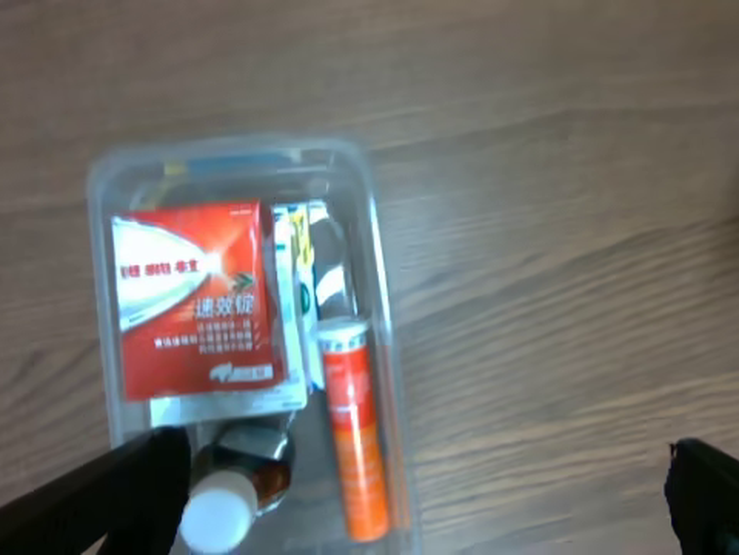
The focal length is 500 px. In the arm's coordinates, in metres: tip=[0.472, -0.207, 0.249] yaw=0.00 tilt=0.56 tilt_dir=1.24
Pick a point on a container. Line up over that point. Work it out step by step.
Container: pixel (337, 173)
Spot straight below the gripper: (357, 359)
Gap right in the picture ≈ -0.012 m
Gap up in the picture ≈ 0.122 m
Picture right, in the arm's axes = (cos(yaw), sin(yaw)) = (cos(0.00), sin(0.00)) = (1.000, 0.000)
Picture up, in the arm's axes = (-sin(yaw), cos(yaw)) = (0.000, 1.000)
Move = gap right × picture right + gap up × picture up = -0.012 × (1.000, 0.000) + 0.122 × (0.000, 1.000) = (-0.012, 0.122) m
New position = tip + move = (0.472, -0.207) + (-0.012, 0.122) = (0.460, -0.085) m
Distance to move = √((-0.012)² + 0.122²) = 0.123 m
Lined up to begin with (within 0.02 m)? 0.123 ≥ 0.02, so no
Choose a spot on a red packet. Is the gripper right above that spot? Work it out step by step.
Red packet: pixel (196, 301)
Spot straight below the gripper: (357, 359)
Gap right in the picture ≈ -0.077 m
Gap up in the picture ≈ 0.031 m
Picture right, in the arm's axes = (cos(yaw), sin(yaw)) = (cos(0.00), sin(0.00)) = (1.000, 0.000)
Picture up, in the arm's axes = (-sin(yaw), cos(yaw)) = (0.000, 1.000)
Move = gap right × picture right + gap up × picture up = -0.077 × (1.000, 0.000) + 0.031 × (0.000, 1.000) = (-0.077, 0.031) m
New position = tip + move = (0.472, -0.207) + (-0.077, 0.031) = (0.395, -0.176) m
Distance to move = √((-0.077)² + 0.031²) = 0.083 m
Lined up (within 0.02 m)? 0.083 ≥ 0.02, so no
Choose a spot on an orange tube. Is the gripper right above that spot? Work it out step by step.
Orange tube: pixel (356, 432)
Spot straight below the gripper: (357, 359)
Gap right in the picture ≈ 0.001 m
Gap up in the picture ≈ -0.044 m
Picture right, in the arm's axes = (cos(yaw), sin(yaw)) = (cos(0.00), sin(0.00)) = (1.000, 0.000)
Picture up, in the arm's axes = (-sin(yaw), cos(yaw)) = (0.000, 1.000)
Move = gap right × picture right + gap up × picture up = 0.001 × (1.000, 0.000) + (-0.044) × (0.000, 1.000) = (0.001, -0.044) m
New position = tip + move = (0.472, -0.207) + (0.001, -0.044) = (0.473, -0.251) m
Distance to move = √(0.001² + (-0.044)²) = 0.044 m
Lined up (within 0.02 m)? 0.044 ≥ 0.02, so no
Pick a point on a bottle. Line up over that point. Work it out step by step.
Bottle: pixel (225, 501)
Spot straight below the gripper: (357, 359)
Gap right in the picture ≈ -0.059 m
Gap up in the picture ≈ -0.055 m
Picture right, in the arm's axes = (cos(yaw), sin(yaw)) = (cos(0.00), sin(0.00)) = (1.000, 0.000)
Picture up, in the arm's axes = (-sin(yaw), cos(yaw)) = (0.000, 1.000)
Move = gap right × picture right + gap up × picture up = -0.059 × (1.000, 0.000) + (-0.055) × (0.000, 1.000) = (-0.059, -0.055) m
New position = tip + move = (0.472, -0.207) + (-0.059, -0.055) = (0.413, -0.262) m
Distance to move = √((-0.059)² + (-0.055)²) = 0.081 m
Lined up to begin with (within 0.02 m)? 0.081 ≥ 0.02, so no
